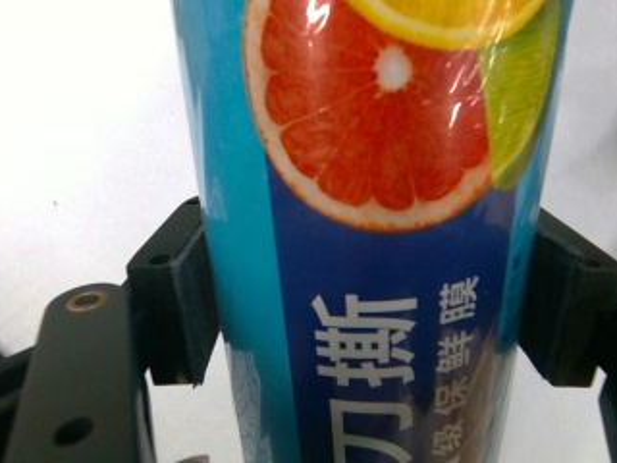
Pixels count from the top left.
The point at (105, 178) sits 27 centimeters from the camera.
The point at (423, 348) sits 7 centimeters from the camera.
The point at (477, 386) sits 7 centimeters from the camera.
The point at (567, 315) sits 7 centimeters from the camera.
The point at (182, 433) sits 24 centimeters from the camera.
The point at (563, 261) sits 8 centimeters from the camera.
